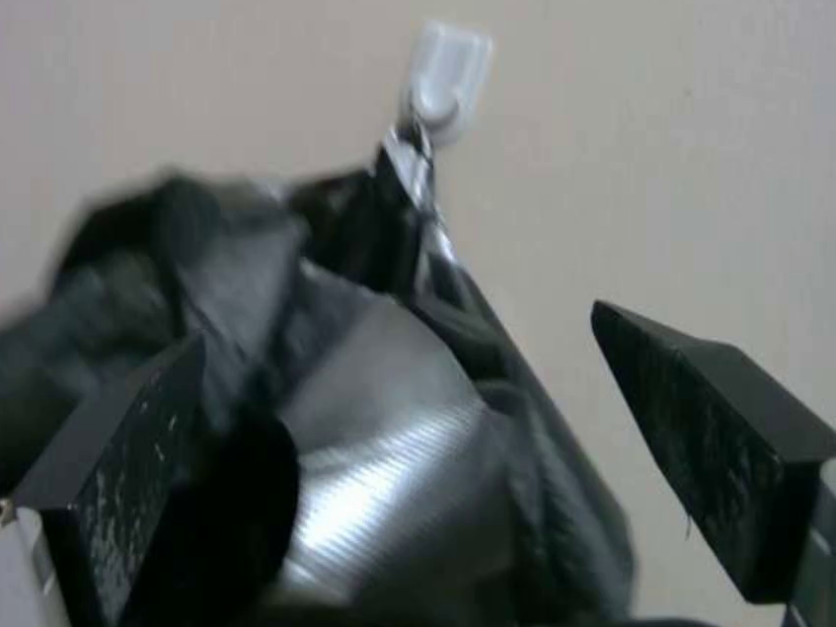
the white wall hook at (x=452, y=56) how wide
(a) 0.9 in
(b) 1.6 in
(b)
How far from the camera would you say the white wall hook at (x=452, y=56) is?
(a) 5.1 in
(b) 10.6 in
(b)
